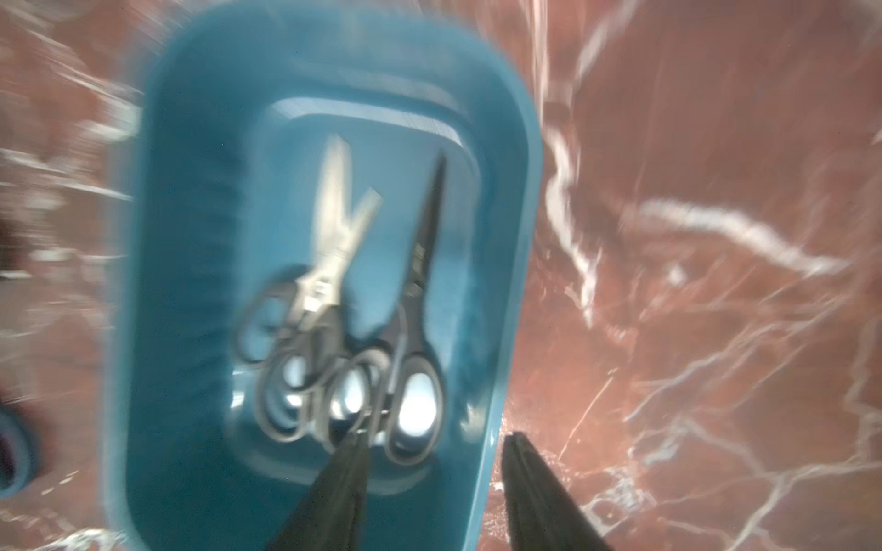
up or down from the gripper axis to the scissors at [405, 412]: Down.
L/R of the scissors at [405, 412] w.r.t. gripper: Left.
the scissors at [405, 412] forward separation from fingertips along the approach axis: 7.5 cm.
